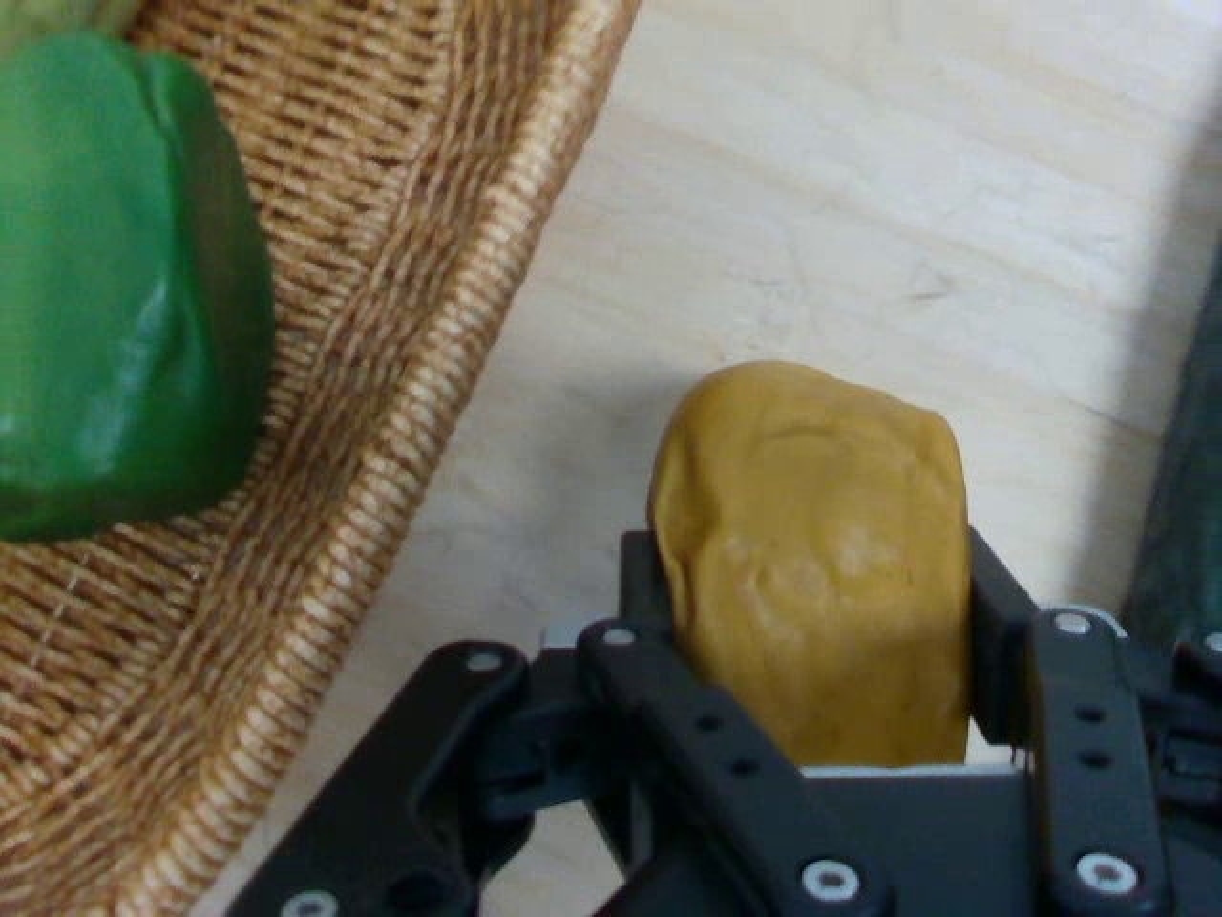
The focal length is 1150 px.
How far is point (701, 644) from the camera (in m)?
0.158
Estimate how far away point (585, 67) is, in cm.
18.3
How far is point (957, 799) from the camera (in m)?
0.113
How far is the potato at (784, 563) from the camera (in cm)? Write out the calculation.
True size ≈ 4.3 cm
Edges: (661, 563), (969, 563)
Apparent size = 969 - 661 = 308 px
Depth = focal length × true size / apparent size = 1150 × 4.3 / 308 = 16.1 cm
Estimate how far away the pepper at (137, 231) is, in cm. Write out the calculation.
True size ≈ 8.0 cm
Edges: (137, 50), (137, 520)
Apparent size = 520 - 50 = 470 px
Depth = focal length × true size / apparent size = 1150 × 8.0 / 470 = 19.6 cm
